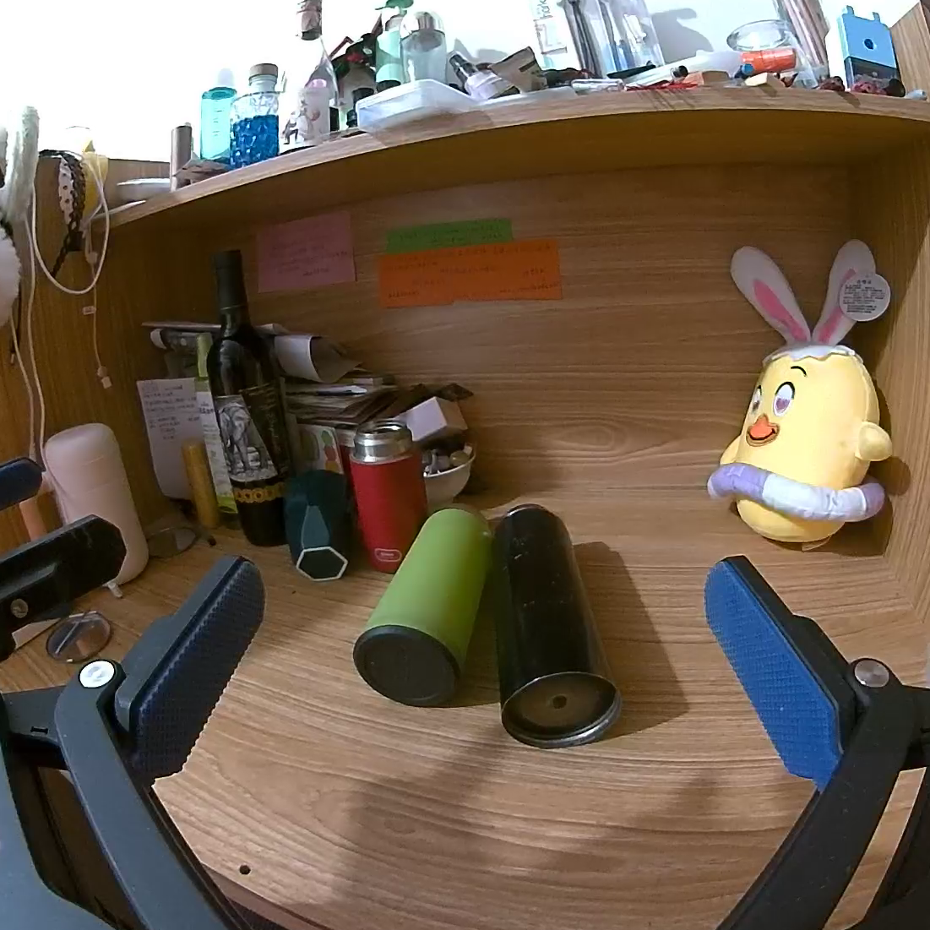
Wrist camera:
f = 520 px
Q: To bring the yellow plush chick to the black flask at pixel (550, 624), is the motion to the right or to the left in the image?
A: left
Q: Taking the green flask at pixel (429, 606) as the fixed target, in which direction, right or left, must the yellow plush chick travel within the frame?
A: left
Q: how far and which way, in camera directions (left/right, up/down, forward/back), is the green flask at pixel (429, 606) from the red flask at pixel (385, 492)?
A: 4.7 cm to the right, 5.3 cm down and 11.4 cm back
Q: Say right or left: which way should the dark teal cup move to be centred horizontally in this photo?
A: right
